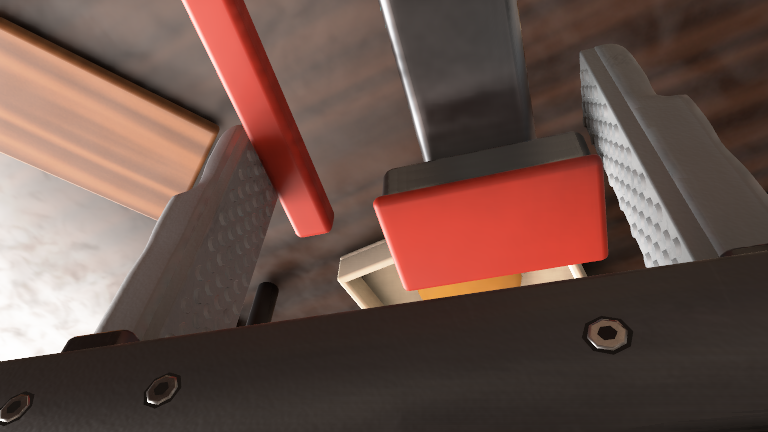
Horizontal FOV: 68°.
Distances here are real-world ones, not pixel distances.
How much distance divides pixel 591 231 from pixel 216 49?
98 mm

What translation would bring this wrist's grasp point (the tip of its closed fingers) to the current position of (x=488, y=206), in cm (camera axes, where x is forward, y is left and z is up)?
(-1.4, -1.6, -2.3)

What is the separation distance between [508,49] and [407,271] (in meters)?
0.061

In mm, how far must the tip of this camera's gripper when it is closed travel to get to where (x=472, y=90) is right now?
18

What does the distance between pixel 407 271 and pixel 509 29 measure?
6.5 centimetres

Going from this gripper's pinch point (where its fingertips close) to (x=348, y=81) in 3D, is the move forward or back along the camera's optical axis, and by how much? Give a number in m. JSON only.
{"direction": "forward", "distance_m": 0.290}

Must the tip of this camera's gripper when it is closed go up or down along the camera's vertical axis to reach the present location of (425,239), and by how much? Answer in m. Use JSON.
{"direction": "down", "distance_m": 0.031}

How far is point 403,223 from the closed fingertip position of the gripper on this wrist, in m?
0.029

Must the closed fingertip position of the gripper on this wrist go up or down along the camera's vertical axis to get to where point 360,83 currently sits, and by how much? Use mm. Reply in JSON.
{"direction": "up", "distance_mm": 77}

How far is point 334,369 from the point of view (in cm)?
6.4

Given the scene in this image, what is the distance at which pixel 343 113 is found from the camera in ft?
1.503

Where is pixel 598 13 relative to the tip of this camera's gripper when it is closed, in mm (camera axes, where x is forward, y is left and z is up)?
(250, -141, 116)

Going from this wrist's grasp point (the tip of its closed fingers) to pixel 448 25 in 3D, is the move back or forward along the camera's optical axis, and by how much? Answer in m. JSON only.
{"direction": "back", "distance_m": 0.021}

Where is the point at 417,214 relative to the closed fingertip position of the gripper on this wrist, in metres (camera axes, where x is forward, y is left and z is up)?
(-0.011, 0.001, -0.024)

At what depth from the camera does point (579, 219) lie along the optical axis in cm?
13.8

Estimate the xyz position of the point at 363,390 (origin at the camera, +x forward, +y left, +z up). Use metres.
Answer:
(0.060, 0.002, -0.018)

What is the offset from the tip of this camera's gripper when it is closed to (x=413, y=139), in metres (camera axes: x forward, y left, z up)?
(0.319, -0.015, 0.038)

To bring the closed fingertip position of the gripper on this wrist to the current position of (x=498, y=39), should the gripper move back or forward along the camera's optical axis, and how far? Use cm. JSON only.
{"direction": "back", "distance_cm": 2.0}

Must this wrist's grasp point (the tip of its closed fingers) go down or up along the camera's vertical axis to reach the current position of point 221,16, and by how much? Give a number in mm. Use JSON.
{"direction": "up", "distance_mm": 18}

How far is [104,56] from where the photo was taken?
43.7 centimetres
